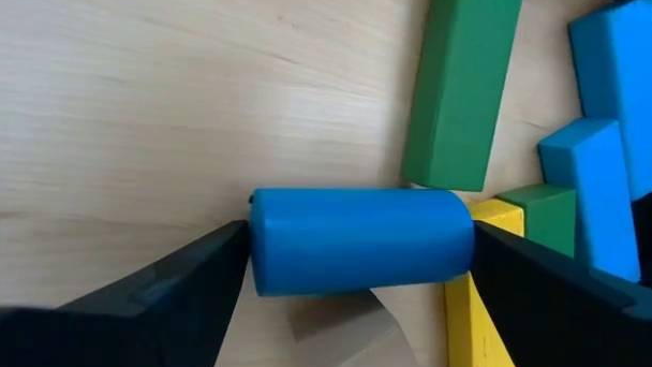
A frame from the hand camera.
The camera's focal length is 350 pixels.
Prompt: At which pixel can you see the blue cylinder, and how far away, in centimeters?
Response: (359, 241), 9.1 cm

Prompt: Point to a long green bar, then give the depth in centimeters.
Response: (461, 84), 10.4 cm

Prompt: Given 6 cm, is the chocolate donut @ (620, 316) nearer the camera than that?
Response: I can't see the chocolate donut here.

